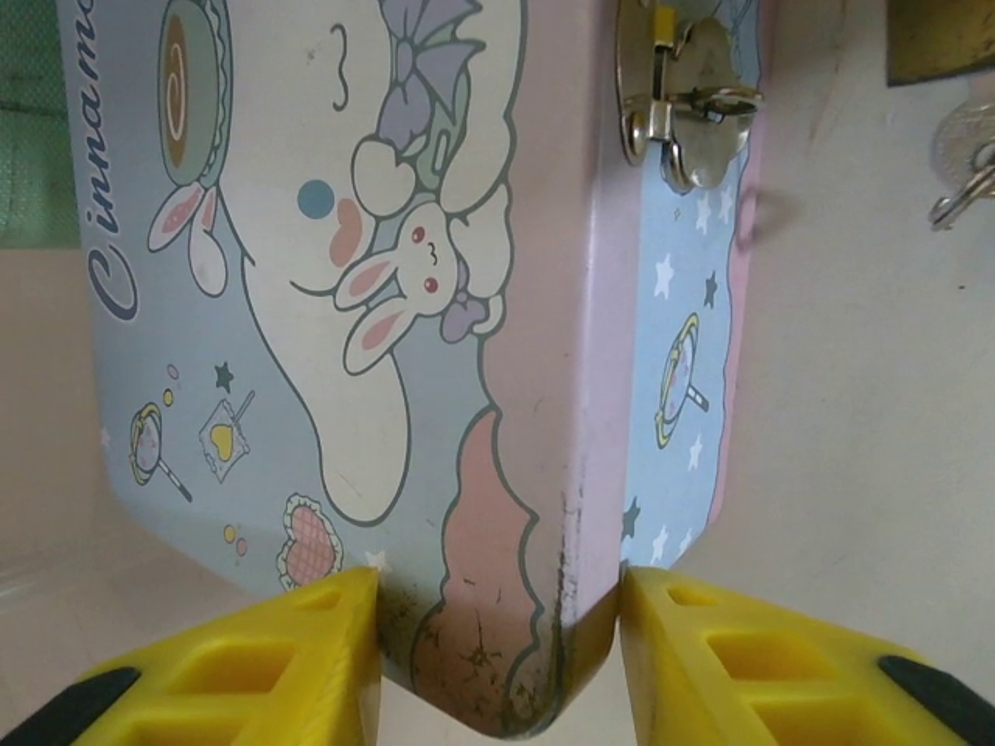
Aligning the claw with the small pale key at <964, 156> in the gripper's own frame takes 7.4 cm to the right and 6.1 cm up.
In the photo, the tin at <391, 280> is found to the left of the gripper.
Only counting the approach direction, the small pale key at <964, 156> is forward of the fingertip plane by 3.6 cm.
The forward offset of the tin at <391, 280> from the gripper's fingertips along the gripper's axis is 0.5 cm.
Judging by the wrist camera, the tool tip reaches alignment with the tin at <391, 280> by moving up.
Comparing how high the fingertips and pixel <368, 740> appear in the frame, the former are higher.
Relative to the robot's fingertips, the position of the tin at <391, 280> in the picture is higher.
